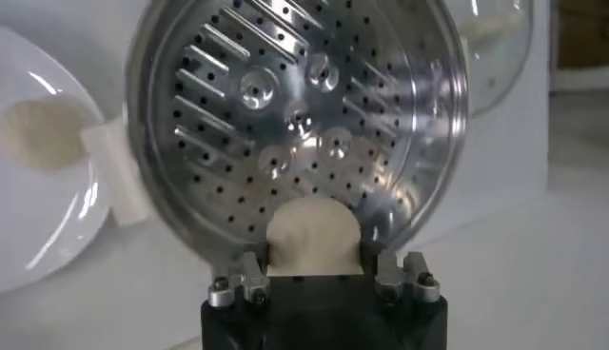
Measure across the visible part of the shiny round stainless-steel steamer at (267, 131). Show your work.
Real span ~ 29.8 cm
Endpoints: (128, 131), (464, 131)
Span in pixels = 464 - 128 = 336 px
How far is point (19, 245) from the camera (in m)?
0.389
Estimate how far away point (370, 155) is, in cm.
35.2
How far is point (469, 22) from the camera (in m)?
0.519
